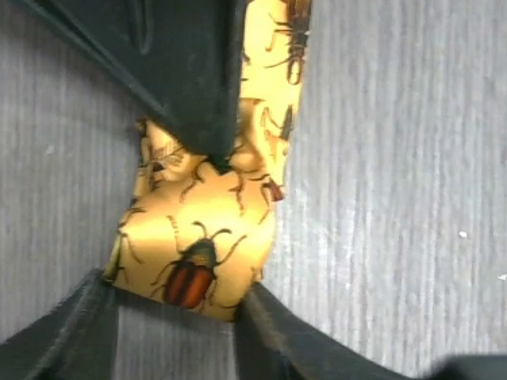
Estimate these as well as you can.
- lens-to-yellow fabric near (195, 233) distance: 12.7 centimeters.
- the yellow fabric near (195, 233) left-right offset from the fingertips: Right: 0.5 centimeters.
